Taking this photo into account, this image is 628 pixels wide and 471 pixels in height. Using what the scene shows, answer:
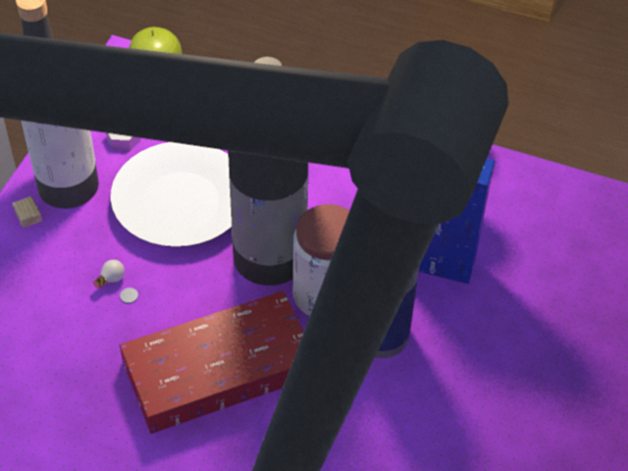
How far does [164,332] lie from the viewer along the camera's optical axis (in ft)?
4.609

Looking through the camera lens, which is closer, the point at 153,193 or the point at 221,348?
the point at 221,348

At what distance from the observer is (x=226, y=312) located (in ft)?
4.668

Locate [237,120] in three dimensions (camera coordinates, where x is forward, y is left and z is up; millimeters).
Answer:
(686, 41, 62)

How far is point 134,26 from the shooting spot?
313.7cm

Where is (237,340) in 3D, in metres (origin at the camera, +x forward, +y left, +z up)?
(1.399, 0.084, -0.116)

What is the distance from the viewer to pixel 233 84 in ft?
2.259

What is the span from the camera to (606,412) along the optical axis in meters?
1.394

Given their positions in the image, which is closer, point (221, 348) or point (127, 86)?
point (127, 86)

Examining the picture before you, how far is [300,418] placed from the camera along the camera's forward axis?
2.956ft

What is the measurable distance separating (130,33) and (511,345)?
6.261 feet

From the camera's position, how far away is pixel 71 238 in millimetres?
1530

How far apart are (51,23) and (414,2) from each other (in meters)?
0.908

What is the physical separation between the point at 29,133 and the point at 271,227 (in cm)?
30.7

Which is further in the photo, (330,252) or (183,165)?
(183,165)

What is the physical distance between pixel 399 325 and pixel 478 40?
1859mm

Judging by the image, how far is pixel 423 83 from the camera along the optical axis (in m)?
0.648
